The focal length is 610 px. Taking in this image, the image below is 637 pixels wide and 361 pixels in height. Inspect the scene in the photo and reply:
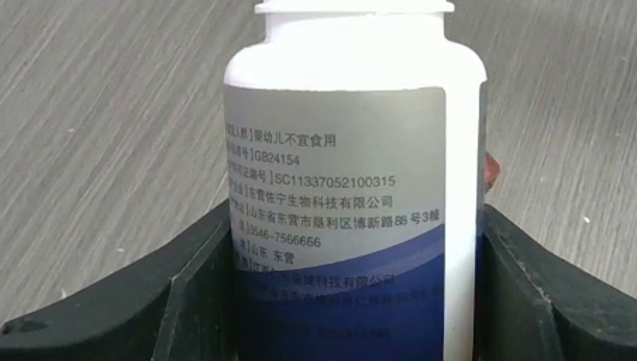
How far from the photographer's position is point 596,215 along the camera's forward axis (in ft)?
1.113

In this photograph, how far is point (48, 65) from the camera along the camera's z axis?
411mm

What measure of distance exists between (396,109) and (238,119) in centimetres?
2.9

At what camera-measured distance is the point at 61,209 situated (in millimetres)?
371

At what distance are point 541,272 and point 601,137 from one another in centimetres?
29.9

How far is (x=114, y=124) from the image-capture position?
389 mm

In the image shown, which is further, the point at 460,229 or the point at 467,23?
the point at 467,23

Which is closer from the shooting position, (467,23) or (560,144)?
(560,144)

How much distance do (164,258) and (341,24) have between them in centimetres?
4.9

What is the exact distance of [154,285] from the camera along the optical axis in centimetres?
9.4

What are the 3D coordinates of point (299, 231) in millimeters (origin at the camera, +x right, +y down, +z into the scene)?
(-3, 8, 103)

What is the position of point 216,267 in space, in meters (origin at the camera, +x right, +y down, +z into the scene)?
(-0.018, 0.015, 0.113)

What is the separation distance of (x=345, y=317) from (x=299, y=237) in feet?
0.051

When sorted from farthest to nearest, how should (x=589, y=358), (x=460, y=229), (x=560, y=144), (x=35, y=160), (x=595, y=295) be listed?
(x=35, y=160) > (x=560, y=144) > (x=460, y=229) > (x=595, y=295) > (x=589, y=358)

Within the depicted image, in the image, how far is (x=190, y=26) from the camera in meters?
0.414

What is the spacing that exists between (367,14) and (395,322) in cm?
5.2

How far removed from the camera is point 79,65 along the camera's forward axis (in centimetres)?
40.9

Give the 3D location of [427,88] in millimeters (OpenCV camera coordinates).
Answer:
(18, -15, 98)

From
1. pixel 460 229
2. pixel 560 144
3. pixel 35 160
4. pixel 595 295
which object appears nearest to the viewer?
pixel 595 295

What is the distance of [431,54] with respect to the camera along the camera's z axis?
0.100 metres

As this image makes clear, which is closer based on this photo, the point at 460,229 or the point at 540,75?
the point at 460,229

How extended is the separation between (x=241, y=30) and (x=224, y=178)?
0.107 metres

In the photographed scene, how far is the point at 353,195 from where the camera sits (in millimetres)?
100
